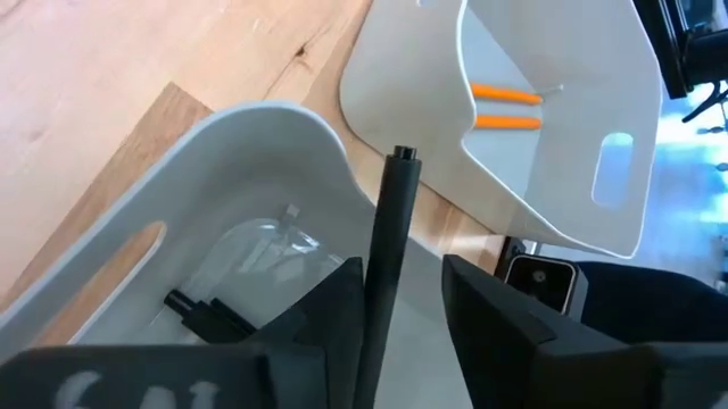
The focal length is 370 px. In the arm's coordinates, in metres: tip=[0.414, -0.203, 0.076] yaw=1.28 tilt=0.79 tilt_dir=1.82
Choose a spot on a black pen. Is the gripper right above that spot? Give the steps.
Black pen: pixel (387, 256)
Spot straight below the gripper: (277, 254)
Offset right in the picture ≈ -0.009 m (measured parallel to the ground, though from here the point appears right of the landing spot)
Offset up in the picture ≈ 0.006 m
Picture right, in the arm's axes = (cos(yaw), sin(yaw)) = (cos(1.28), sin(1.28)) = (0.287, 0.958)
Picture up, in the arm's axes = (-sin(yaw), cos(yaw)) = (-0.958, 0.287)
Move = offset right × picture right + offset up × picture up = -0.009 × (0.287, 0.958) + 0.006 × (-0.958, 0.287) = (-0.008, -0.007) m
Target = tip + move = (0.414, -0.203) + (-0.008, -0.007) = (0.406, -0.210) m
Distance to move = √((-0.008)² + (-0.007)²) = 0.011 m
Lined up (within 0.02 m)? 0.011 < 0.02, so yes
